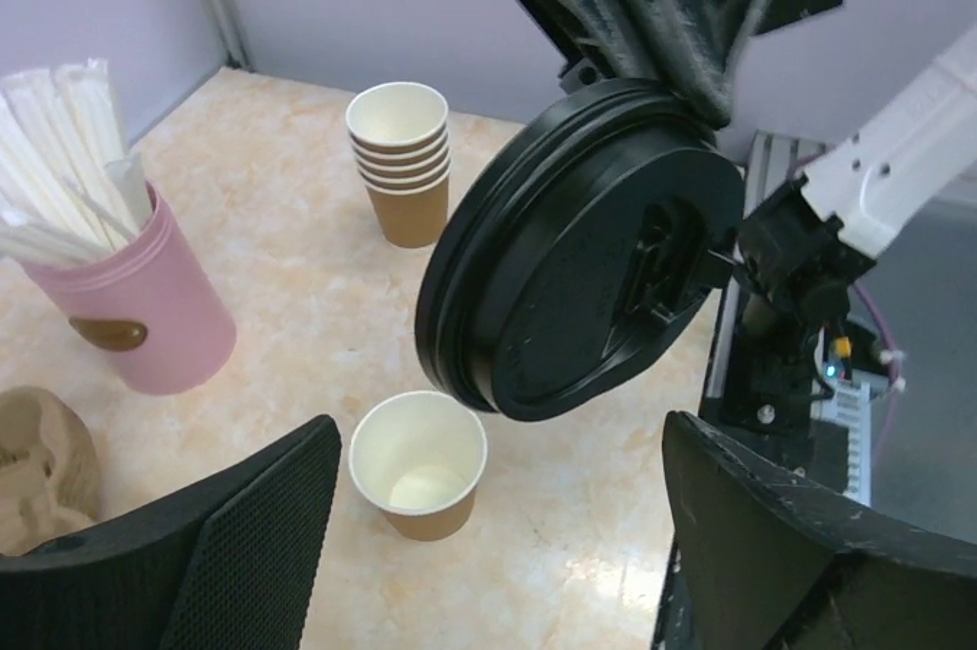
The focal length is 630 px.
How far must the end effector move forward until its tips are level with the black round lid at (577,267), in centimeters? Number only. -> 1.2
quick check: the black round lid at (577,267) left or right of the tool tip -> right
